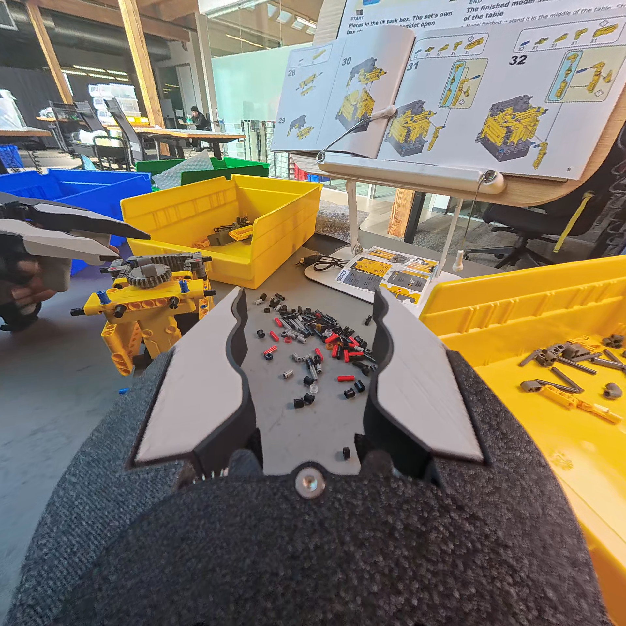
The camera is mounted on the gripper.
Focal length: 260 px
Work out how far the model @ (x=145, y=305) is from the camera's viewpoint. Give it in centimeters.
18.1 centimeters
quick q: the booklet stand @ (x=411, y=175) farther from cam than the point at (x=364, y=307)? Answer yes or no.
no
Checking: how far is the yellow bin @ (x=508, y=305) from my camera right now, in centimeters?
23.6 centimeters
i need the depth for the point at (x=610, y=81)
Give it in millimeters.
211 millimeters
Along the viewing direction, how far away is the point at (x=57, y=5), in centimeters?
464.6 centimeters
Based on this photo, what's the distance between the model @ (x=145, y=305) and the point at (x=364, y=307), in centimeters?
25.3 centimeters
